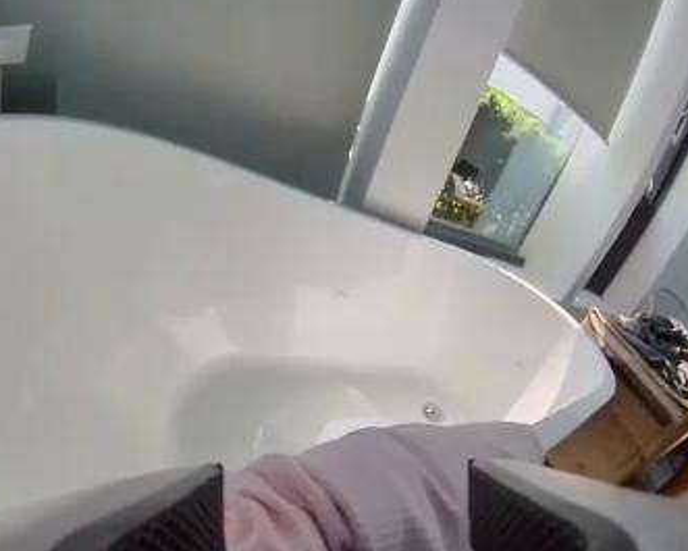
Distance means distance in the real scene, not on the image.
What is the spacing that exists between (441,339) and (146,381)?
2.590ft

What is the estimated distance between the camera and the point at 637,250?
1483 mm

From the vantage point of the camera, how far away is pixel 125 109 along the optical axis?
646 mm

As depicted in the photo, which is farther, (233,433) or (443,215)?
(443,215)

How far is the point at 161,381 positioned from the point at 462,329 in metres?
0.811

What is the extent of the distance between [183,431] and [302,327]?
37.3 centimetres

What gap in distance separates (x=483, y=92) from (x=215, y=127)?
663 mm

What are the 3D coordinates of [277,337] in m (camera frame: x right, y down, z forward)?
(-0.169, 0.156, 0.768)

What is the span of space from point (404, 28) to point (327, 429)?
101.3 centimetres

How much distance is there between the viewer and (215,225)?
61.5 centimetres

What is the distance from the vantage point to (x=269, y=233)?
2.207 feet

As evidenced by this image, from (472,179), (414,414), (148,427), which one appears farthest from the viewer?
(472,179)

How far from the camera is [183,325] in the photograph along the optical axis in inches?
24.79

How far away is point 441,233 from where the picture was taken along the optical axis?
1203mm

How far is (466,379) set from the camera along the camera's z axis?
872 mm

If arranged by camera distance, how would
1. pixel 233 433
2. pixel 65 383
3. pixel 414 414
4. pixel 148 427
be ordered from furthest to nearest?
pixel 414 414 → pixel 233 433 → pixel 148 427 → pixel 65 383

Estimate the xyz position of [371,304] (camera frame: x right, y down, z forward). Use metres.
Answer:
(0.072, 0.077, 0.831)

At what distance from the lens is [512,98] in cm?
106.8

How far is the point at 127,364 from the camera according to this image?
0.531 m

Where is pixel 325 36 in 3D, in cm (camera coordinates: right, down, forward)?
(-4.8, -59.2, 68.8)

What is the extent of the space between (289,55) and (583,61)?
0.984m

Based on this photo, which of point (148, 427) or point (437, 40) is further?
point (437, 40)

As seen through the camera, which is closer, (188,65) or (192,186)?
(192,186)
